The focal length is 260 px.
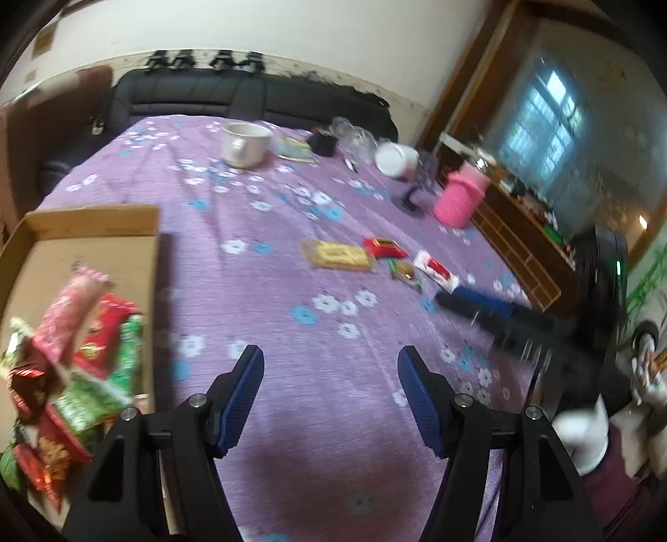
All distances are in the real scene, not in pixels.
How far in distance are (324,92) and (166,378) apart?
5.164ft

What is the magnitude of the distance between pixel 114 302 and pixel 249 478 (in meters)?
0.16

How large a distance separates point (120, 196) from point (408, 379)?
372mm

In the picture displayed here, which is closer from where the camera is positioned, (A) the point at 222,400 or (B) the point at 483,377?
(A) the point at 222,400

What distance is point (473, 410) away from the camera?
0.07 m

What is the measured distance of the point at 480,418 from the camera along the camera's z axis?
0.199ft

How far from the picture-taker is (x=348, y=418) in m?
0.18

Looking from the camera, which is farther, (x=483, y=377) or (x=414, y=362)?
(x=483, y=377)

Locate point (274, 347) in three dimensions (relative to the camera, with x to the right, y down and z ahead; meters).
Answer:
(-0.046, 0.054, 0.202)

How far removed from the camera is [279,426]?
15.9 centimetres

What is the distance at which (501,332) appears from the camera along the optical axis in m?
0.13

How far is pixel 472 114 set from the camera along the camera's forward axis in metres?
1.11

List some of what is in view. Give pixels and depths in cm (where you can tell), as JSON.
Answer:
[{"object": "red packet", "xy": [384, 247], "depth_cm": 33.1}, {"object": "yellow biscuit packet", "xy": [338, 254], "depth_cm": 29.5}, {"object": "white mug", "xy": [244, 144], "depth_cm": 33.8}, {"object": "cardboard box", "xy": [90, 225]}, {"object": "black sofa", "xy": [250, 98], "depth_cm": 107.6}, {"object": "pink knitted container", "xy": [459, 200], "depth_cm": 45.8}]

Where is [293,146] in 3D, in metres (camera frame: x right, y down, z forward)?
(-0.082, -0.298, 0.506)

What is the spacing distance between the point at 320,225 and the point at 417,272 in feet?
0.48

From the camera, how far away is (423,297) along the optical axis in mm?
314

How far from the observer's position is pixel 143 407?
0.377ft

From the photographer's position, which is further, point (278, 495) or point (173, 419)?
point (278, 495)
